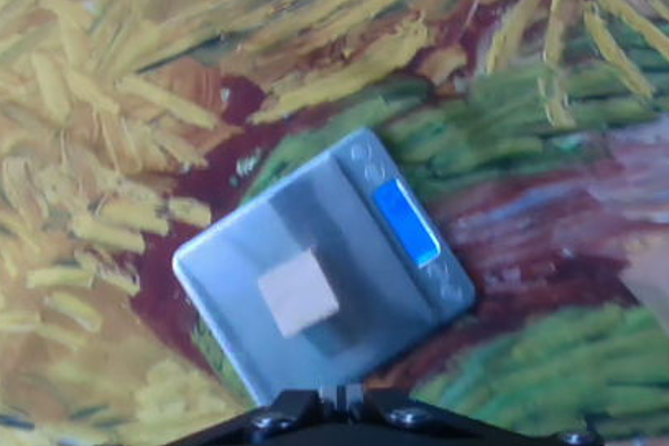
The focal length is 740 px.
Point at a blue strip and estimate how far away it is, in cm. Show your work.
Position in the image: (406, 226)
Edge pixels: (382, 184), (431, 260)
Apparent span = √((431 - 382)² + (260 - 184)²) = 90 px
True span ≈ 4.6 cm
Distance = focal length · true span / apparent span = 740 · 4.6 / 90 = 37.8 cm
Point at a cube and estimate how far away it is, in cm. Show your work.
Position in the image: (301, 300)
Edge pixels: (283, 262), (315, 323)
Apparent span = √((315 - 283)² + (323 - 262)²) = 69 px
True span ≈ 3.2 cm
Distance = focal length · true span / apparent span = 740 · 3.2 / 69 = 34.3 cm
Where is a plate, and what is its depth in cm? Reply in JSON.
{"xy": [350, 226], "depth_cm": 37.9}
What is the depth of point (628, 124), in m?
0.39
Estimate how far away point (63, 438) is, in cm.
39.4
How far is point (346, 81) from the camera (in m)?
0.39
